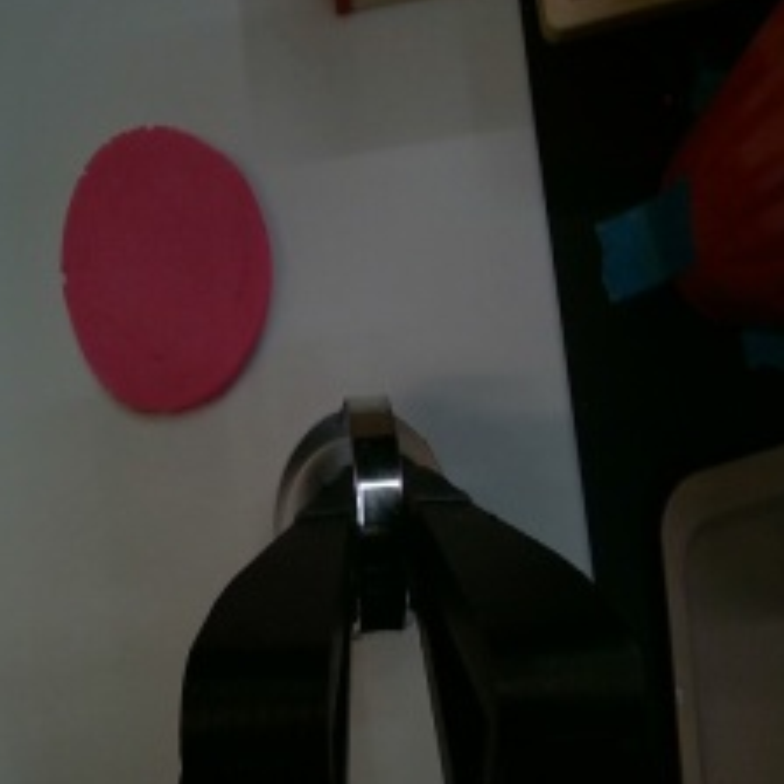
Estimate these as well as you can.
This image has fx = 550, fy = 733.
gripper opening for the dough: 81 millimetres
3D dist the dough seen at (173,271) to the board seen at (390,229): 84 millimetres
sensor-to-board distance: 213 millimetres
